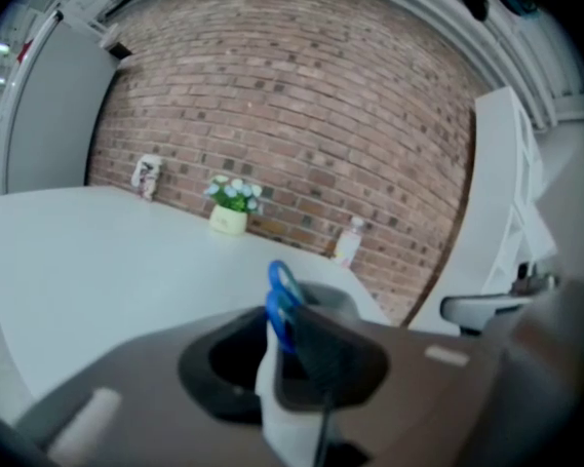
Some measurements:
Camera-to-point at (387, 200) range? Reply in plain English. Around 22.8in.
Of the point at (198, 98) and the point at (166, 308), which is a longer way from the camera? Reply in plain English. I'd go with the point at (198, 98).
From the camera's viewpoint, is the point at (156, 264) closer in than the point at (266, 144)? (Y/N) Y.
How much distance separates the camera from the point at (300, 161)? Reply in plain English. I'd say 20.9in.
